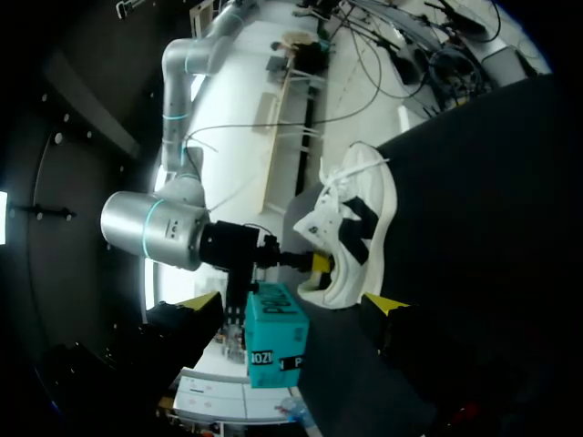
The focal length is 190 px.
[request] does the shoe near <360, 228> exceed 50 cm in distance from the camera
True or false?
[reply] false
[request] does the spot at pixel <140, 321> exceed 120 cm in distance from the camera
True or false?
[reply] true
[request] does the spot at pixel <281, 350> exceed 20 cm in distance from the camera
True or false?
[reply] true
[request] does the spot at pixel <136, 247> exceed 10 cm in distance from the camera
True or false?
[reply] true
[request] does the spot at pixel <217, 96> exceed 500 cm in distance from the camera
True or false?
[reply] false
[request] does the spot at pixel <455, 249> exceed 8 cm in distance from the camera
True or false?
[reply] true
